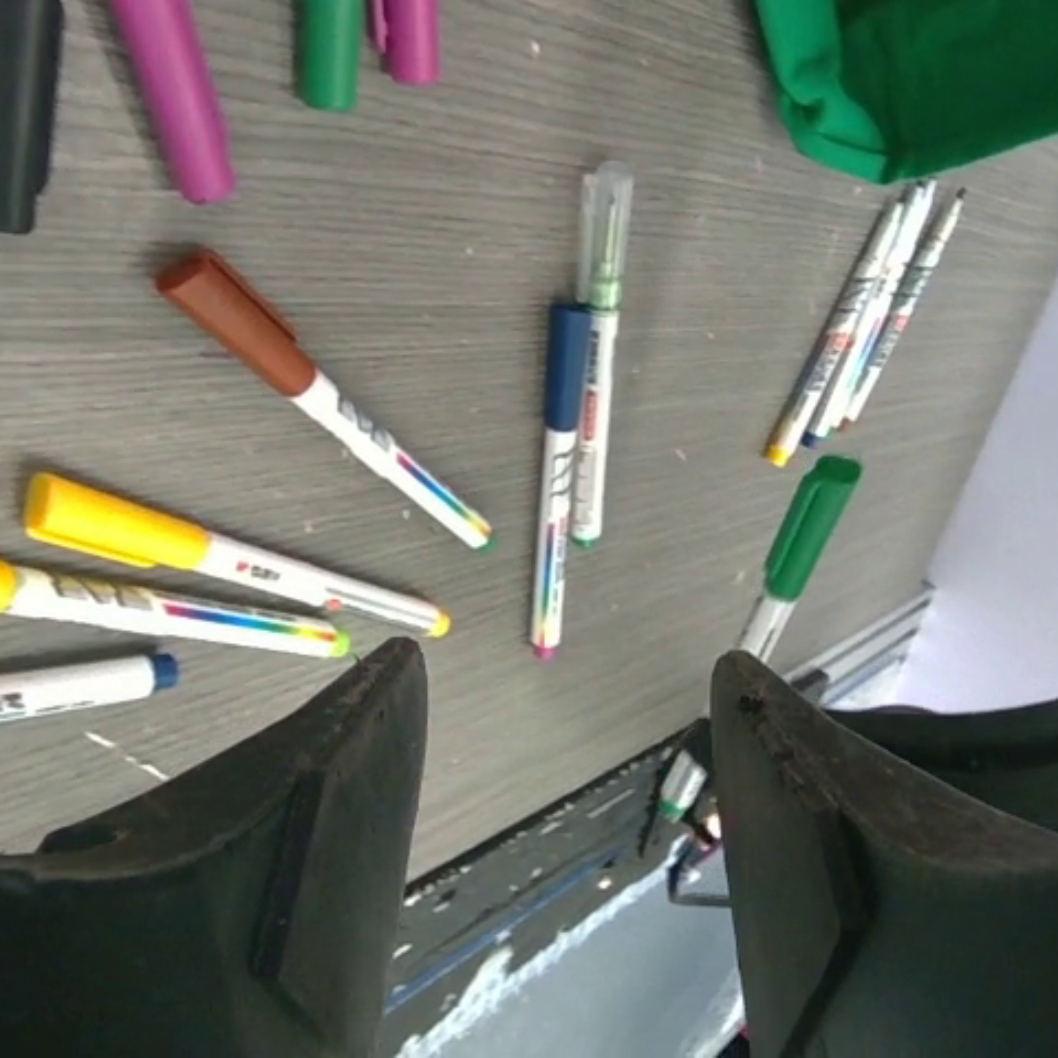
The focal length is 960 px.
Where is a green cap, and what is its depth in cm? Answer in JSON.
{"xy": [823, 494], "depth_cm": 23.5}
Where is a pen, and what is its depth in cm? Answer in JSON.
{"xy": [199, 285], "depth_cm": 18.9}
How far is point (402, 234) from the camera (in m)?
0.235
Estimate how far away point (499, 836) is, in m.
0.428
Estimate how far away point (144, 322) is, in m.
0.196
